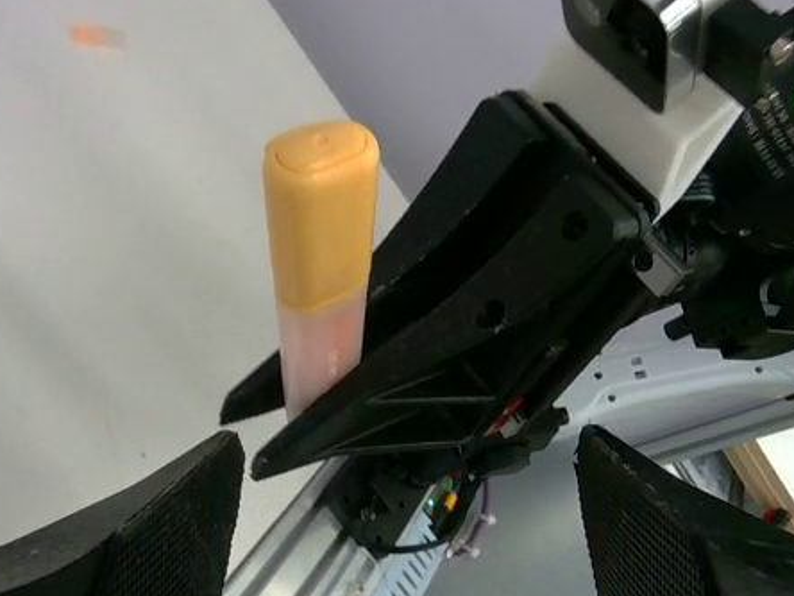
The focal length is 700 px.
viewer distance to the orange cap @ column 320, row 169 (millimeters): 133
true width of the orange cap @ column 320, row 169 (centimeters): 2.2
